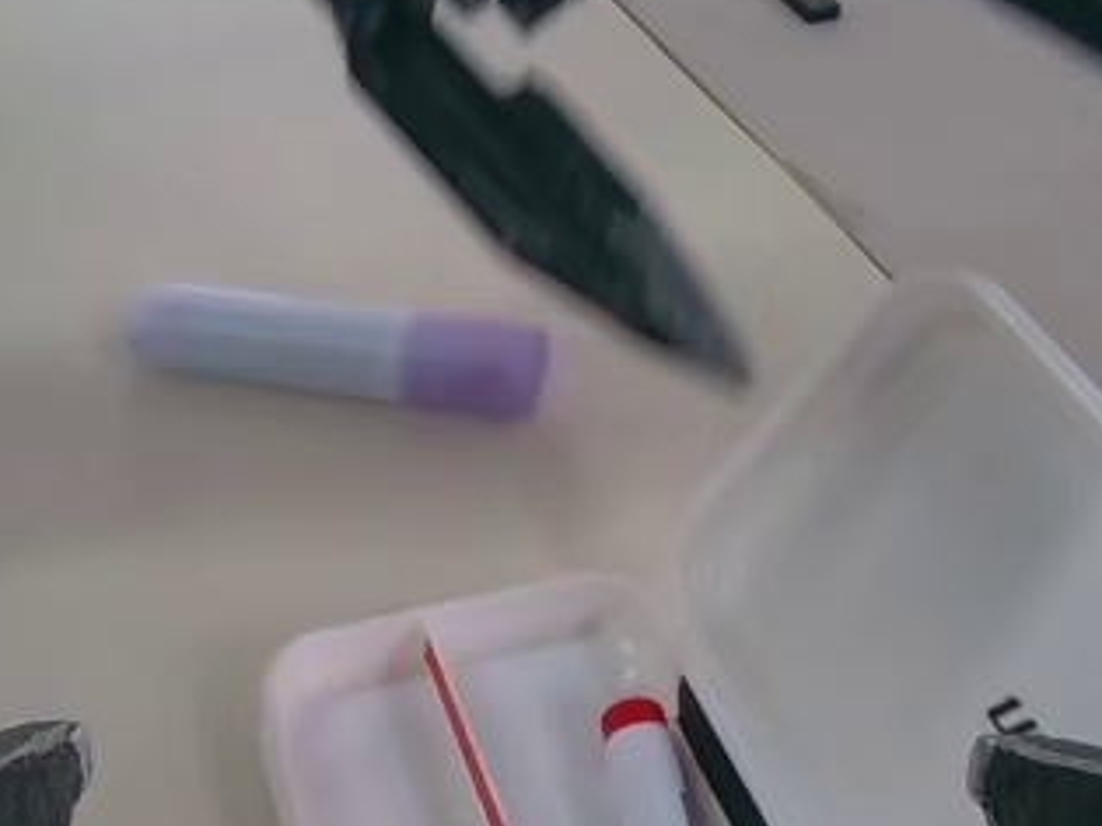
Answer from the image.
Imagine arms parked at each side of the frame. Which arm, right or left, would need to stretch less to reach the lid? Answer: right
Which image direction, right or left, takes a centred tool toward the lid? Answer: right
